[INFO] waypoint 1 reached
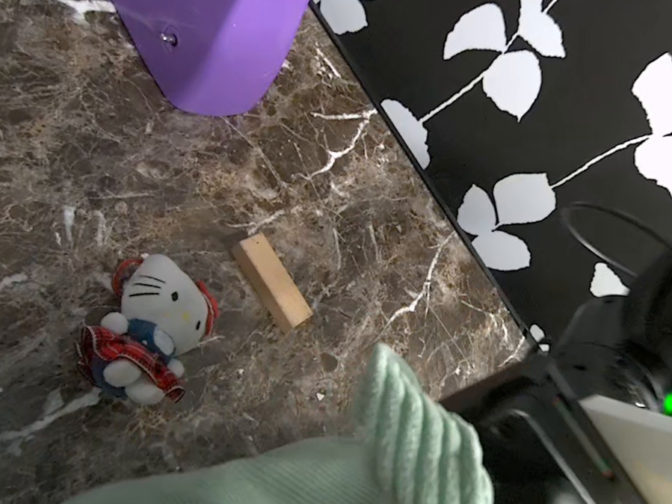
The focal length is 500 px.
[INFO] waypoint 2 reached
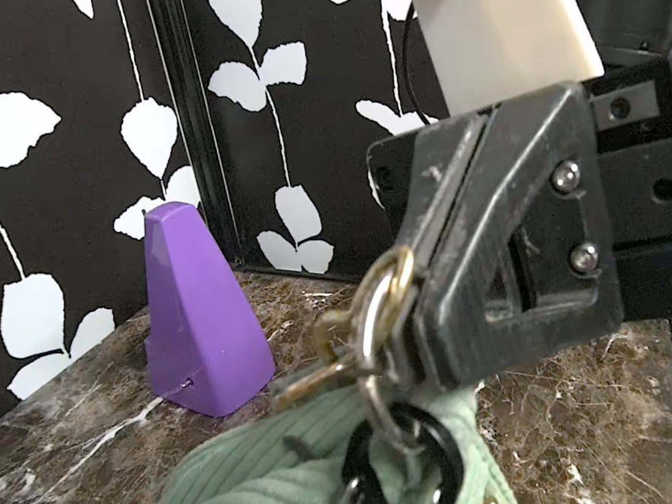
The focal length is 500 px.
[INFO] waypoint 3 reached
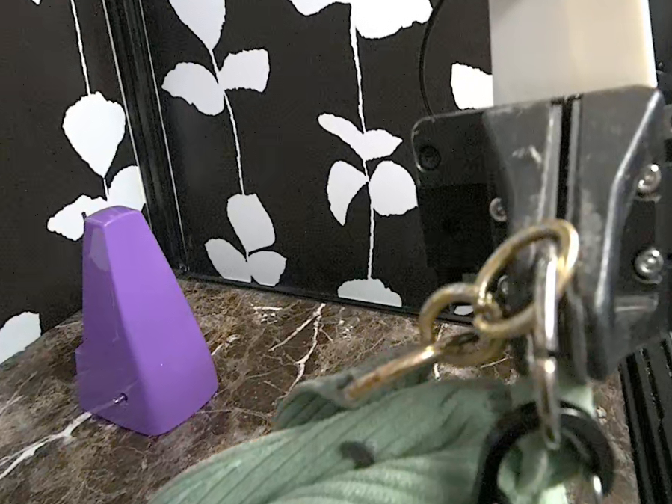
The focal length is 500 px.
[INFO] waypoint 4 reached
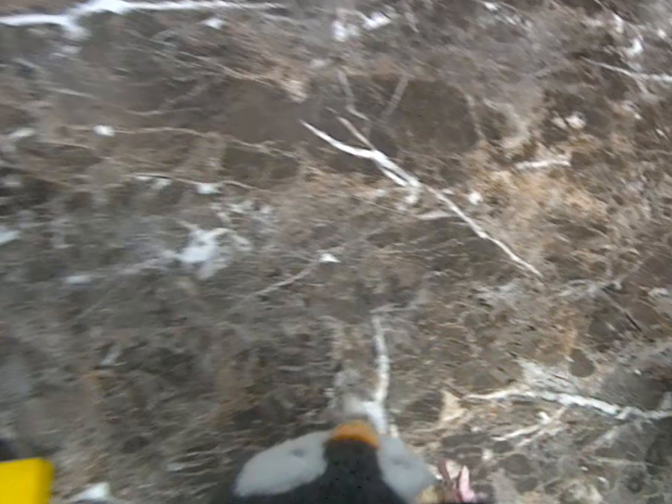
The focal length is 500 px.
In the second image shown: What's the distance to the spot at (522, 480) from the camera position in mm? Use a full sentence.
The spot at (522, 480) has a depth from the camera of 422 millimetres.
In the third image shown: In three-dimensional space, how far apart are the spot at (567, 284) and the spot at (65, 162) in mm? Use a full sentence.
The distance from the spot at (567, 284) to the spot at (65, 162) is 770 millimetres.
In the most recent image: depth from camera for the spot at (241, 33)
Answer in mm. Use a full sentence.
Looking through the camera, the spot at (241, 33) is about 349 millimetres away.
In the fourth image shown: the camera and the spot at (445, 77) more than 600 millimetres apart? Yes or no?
No
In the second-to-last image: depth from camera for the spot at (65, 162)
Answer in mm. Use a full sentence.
Measured from the camera, the spot at (65, 162) is 745 millimetres away.
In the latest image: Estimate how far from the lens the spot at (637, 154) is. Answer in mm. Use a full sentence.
The spot at (637, 154) sits 337 millimetres from the camera.
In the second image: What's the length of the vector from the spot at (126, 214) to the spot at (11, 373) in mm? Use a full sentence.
The Euclidean distance from the spot at (126, 214) to the spot at (11, 373) measures 222 millimetres.
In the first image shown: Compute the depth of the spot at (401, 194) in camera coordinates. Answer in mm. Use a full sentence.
Along the camera's viewing axis, the spot at (401, 194) is 606 millimetres out.
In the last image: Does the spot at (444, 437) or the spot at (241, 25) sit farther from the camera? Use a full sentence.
Of the pair the spot at (444, 437) and the spot at (241, 25), the one farther out is the spot at (241, 25).
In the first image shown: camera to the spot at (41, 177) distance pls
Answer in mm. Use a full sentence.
The z-distance from the camera to the spot at (41, 177) is 370 millimetres.
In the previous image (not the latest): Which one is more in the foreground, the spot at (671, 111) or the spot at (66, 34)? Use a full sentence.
In the depth comparison of the spot at (671, 111) and the spot at (66, 34), the closer one is the spot at (671, 111).
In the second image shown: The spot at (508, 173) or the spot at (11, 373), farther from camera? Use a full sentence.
Between the spot at (508, 173) and the spot at (11, 373), the greater distance from the camera belongs to the spot at (11, 373).
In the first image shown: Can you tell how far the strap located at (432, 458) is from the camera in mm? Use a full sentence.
The distance between the lens and the strap located at (432, 458) is 81 millimetres.
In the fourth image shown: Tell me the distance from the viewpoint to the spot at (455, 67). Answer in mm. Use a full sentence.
The spot at (455, 67) lies at roughly 354 millimetres from the camera.
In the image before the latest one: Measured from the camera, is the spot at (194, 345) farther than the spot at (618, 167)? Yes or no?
Yes
